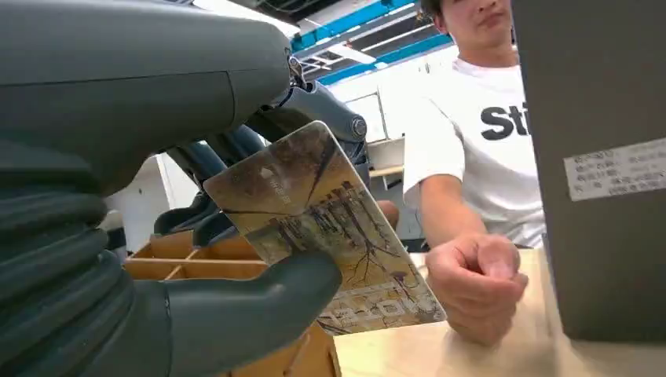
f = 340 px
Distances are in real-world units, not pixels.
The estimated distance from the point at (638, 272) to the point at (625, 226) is 3.6 centimeters.
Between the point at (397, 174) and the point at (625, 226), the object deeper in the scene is the point at (397, 174).
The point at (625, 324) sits 23.6 centimeters from the camera.
